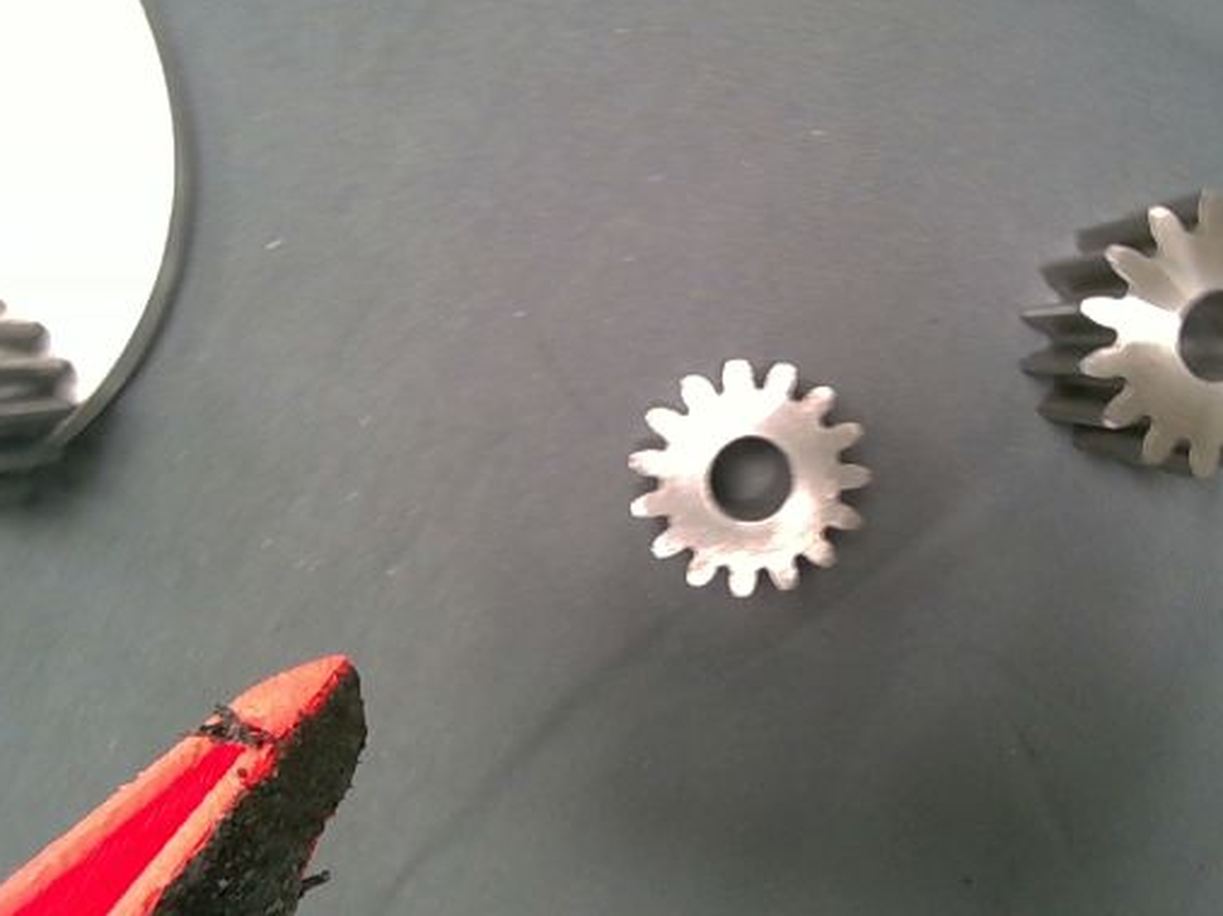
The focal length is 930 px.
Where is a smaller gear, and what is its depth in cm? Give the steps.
Location: (743, 412)
Edge pixels: (750, 366), (750, 593)
Size in the image = 593 - 366 = 227 px
Actual size ≈ 4.2 cm
Distance from the camera = focal length · actual size / size in the image = 930 · 4.2 / 227 = 17.2 cm
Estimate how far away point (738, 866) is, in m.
0.20
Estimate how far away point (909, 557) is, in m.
0.20
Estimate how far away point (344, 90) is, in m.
0.18
